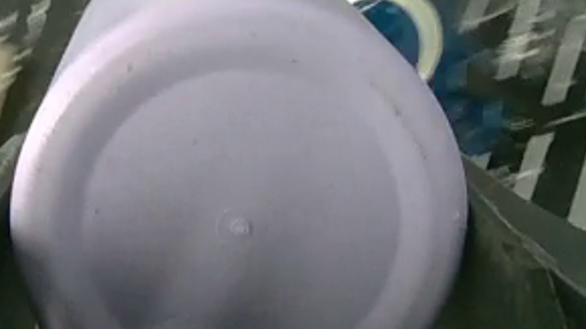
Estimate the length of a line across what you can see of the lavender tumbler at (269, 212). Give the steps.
Physical span: about 5.9 cm
Edge pixels: (43, 100), (443, 299)
Span in the image = sqrt((443 - 43)^2 + (299 - 100)^2) = 447 px
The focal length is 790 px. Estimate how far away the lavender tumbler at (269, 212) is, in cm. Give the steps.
Depth = focal length * physical span / span in the image = 790 * 5.9 / 447 = 10.4 cm
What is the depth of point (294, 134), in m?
0.100
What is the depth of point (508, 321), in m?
0.092
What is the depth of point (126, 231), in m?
0.101
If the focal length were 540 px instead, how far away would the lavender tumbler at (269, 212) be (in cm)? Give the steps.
Depth = focal length * physical span / span in the image = 540 * 5.9 / 447 = 7.1 cm
